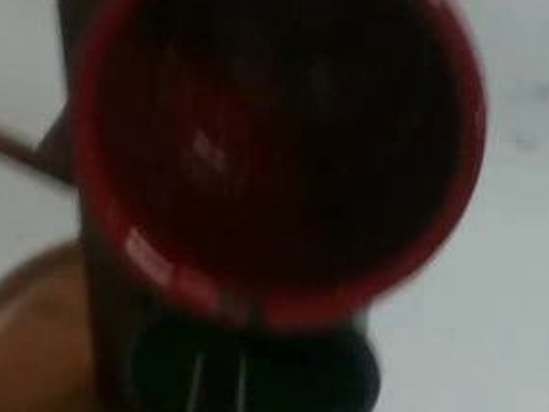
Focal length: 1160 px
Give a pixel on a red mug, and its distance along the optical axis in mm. column 278, row 106, 358 millimeters
